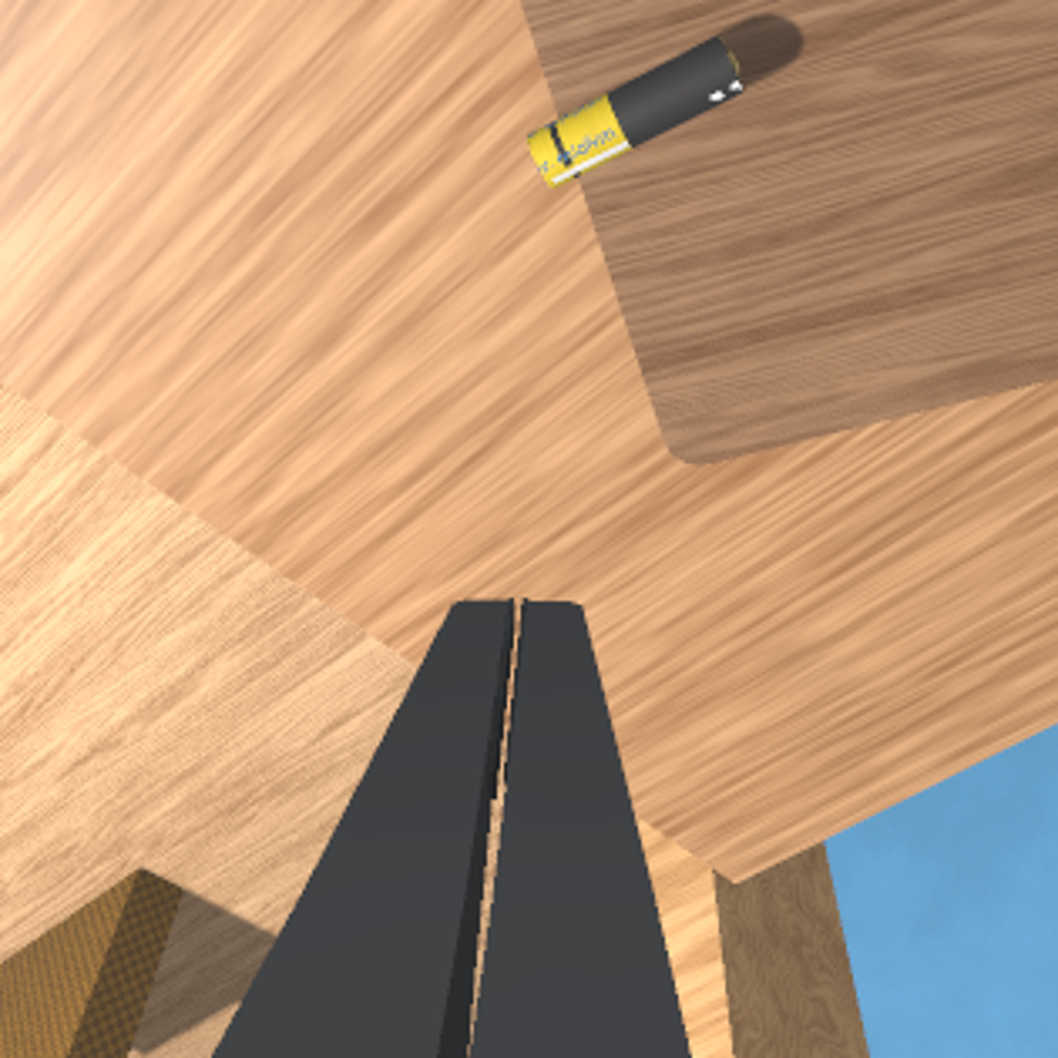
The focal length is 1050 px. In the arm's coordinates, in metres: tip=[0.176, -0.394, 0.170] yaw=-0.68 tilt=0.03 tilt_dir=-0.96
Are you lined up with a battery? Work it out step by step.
Battery: pixel (636, 112)
Where the gripper would land: (557, 72)
Error right in the picture ≈ 0.023 m
Error up in the picture ≈ -0.007 m
Picture right, in the arm's axes = (cos(yaw), sin(yaw)) = (cos(-0.68), sin(-0.68)) = (0.778, -0.629)
Picture up, in the arm's axes = (-sin(yaw), cos(yaw)) = (0.629, 0.778)
Move = error right × picture right + error up × picture up = 0.023 × (0.778, -0.629) + (-0.007) × (0.629, 0.778) = (0.013, -0.020) m
Goal = tip + move = (0.176, -0.394) + (0.013, -0.020) = (0.189, -0.414) m
Length of the move = √(0.013² + (-0.020)²) = 0.024 m
Lined up (within 0.02 m)? 0.024 ≥ 0.02, so no
